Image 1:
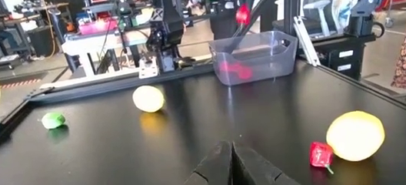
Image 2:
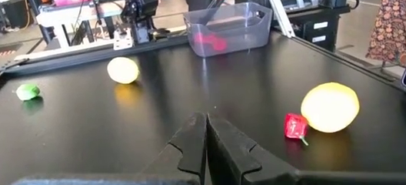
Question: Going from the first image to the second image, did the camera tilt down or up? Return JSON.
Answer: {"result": "down"}

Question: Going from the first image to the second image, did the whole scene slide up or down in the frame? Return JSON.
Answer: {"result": "up"}

